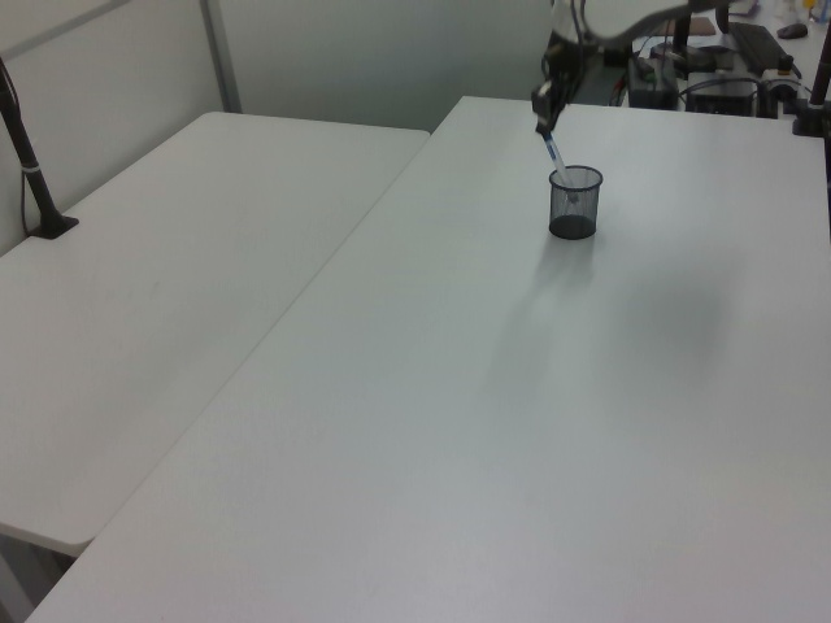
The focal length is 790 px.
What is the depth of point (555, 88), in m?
1.222
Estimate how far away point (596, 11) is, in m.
1.007
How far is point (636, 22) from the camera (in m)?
0.992
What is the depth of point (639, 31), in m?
1.002
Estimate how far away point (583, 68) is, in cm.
119.7
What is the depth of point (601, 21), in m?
1.009
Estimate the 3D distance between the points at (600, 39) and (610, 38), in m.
0.016
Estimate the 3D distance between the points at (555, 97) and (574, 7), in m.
0.154
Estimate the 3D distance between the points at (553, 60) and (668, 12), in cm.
25.2
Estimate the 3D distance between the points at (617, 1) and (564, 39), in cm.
20.4
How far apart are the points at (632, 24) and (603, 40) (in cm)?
4.8
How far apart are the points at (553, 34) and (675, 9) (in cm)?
25.8
